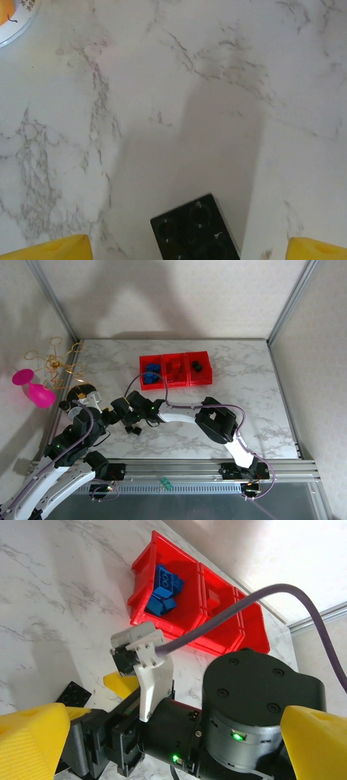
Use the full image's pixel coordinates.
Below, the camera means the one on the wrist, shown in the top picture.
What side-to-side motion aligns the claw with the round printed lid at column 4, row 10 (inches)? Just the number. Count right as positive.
-5.2
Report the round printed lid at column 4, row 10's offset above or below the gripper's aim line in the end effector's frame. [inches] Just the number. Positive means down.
-3.4
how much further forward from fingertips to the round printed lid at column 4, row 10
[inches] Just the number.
5.4
